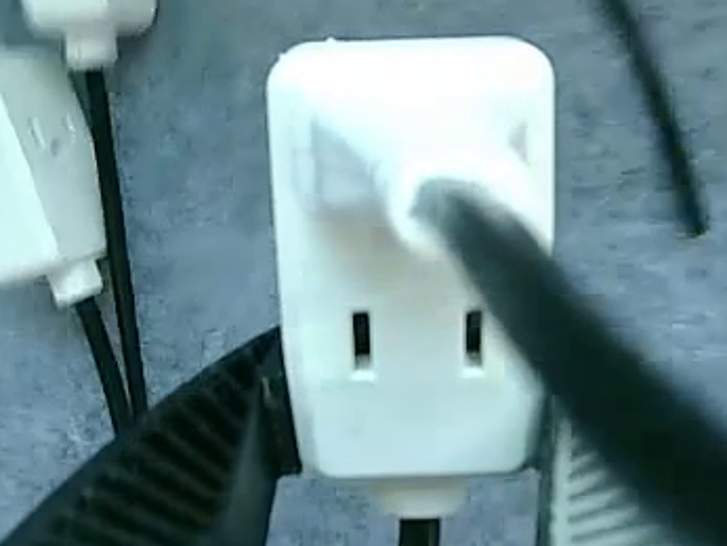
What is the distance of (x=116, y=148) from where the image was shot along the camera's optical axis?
0.714ft

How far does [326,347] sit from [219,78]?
0.112 m

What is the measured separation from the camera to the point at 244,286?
215 mm

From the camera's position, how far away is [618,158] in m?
0.188

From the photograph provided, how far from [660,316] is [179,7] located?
122 mm

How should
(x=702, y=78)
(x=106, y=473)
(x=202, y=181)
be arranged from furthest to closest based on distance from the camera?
1. (x=202, y=181)
2. (x=702, y=78)
3. (x=106, y=473)

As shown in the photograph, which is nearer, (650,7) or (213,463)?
(213,463)

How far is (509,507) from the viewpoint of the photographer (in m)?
0.205

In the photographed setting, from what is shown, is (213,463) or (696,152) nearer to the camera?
(213,463)

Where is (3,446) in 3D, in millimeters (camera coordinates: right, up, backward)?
(-89, -43, -238)

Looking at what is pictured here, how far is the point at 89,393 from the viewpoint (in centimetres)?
23.0

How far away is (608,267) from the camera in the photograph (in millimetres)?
192

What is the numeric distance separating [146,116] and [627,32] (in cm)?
10.6

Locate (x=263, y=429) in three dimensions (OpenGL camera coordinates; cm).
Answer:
(-1.2, -1.9, -11.5)

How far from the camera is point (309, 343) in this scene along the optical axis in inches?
4.47

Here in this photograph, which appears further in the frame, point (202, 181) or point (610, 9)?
point (202, 181)

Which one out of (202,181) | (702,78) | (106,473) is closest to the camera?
(106,473)

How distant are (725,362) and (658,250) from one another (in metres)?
0.025

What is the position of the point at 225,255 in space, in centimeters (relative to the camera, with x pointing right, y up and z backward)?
(-3.1, 0.4, -21.5)

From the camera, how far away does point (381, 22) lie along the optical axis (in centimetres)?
19.7

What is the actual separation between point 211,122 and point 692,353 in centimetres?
11.3

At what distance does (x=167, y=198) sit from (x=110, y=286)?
0.025 m

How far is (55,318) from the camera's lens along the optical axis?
22.9 centimetres
